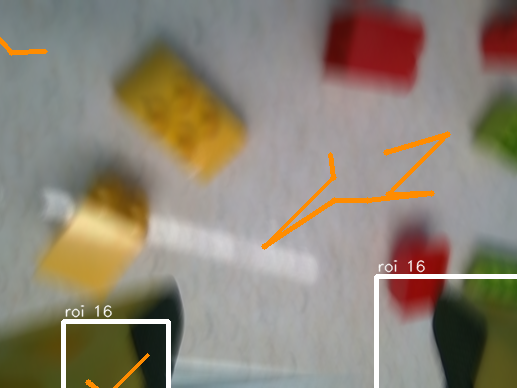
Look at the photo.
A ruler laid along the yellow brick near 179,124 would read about 6.0 cm.
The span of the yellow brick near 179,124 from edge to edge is 3.1 cm.
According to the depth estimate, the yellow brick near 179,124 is 17.2 cm from the camera.
